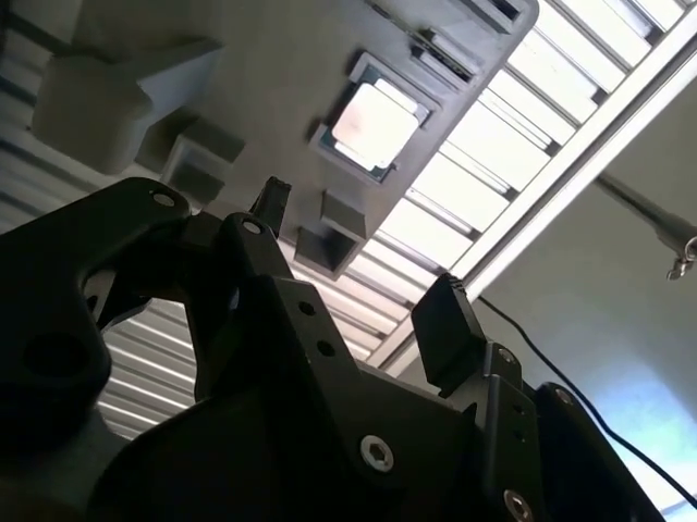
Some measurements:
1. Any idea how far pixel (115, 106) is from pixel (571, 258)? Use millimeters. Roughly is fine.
~1420 millimetres
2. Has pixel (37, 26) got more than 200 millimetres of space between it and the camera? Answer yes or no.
Yes
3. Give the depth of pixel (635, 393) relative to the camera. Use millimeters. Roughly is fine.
~1672 millimetres
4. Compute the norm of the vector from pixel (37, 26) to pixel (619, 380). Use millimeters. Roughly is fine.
~1939 millimetres
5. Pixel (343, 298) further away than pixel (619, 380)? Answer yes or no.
No
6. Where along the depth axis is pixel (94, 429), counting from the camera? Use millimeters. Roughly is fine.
~59 millimetres
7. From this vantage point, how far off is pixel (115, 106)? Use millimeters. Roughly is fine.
~133 millimetres
